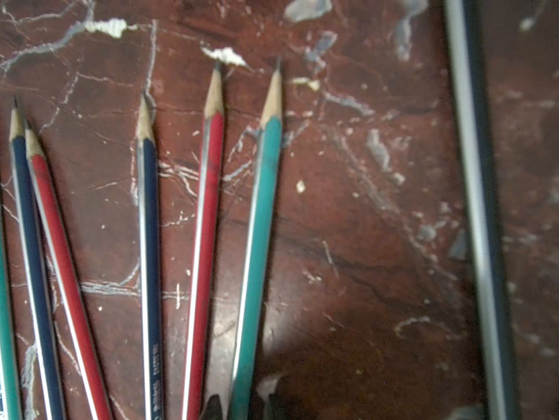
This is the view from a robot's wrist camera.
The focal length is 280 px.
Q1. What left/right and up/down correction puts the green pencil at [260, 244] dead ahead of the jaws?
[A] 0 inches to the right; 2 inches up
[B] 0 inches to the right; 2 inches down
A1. A

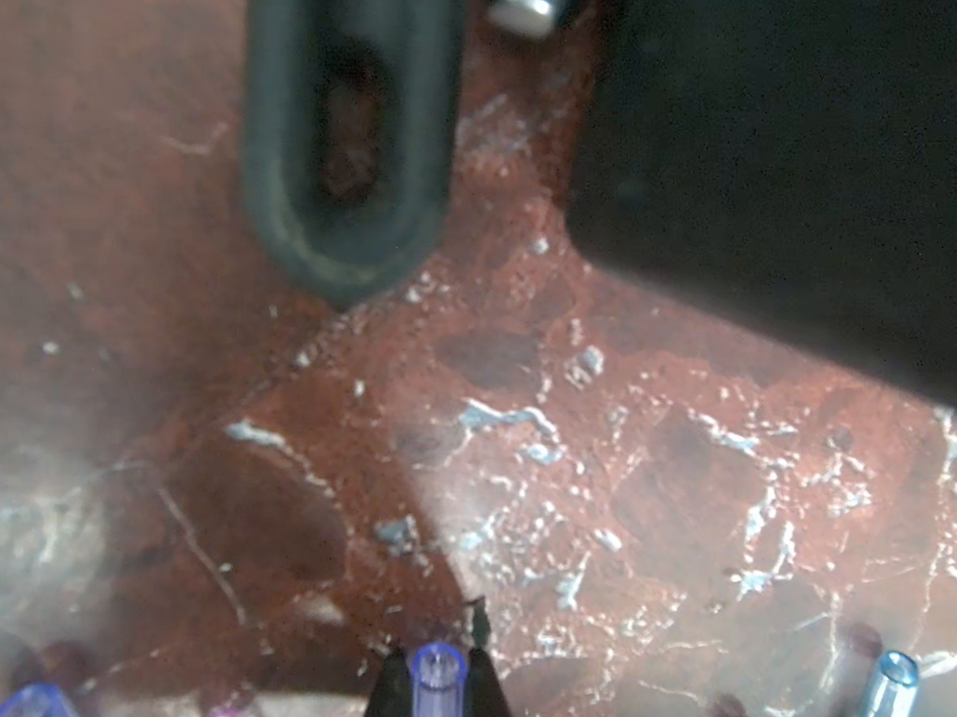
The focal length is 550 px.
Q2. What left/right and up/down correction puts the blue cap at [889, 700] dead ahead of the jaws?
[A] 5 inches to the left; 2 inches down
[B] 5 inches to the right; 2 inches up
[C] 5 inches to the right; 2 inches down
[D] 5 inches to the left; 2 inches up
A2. C

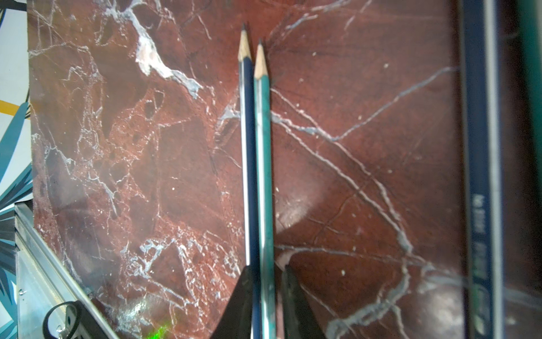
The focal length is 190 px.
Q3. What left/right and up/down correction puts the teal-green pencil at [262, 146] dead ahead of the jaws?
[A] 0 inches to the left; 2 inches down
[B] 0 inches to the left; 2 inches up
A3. B

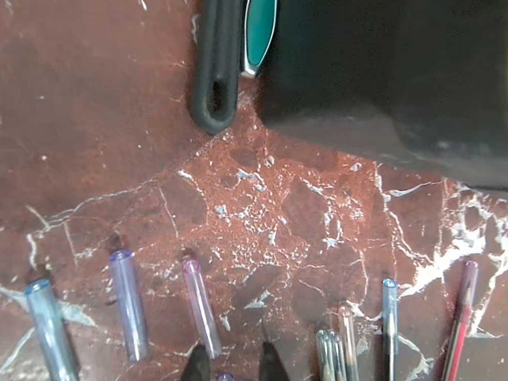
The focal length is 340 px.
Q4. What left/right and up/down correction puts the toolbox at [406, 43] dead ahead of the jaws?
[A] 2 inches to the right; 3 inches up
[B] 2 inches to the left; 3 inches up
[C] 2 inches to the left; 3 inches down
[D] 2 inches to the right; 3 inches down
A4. A

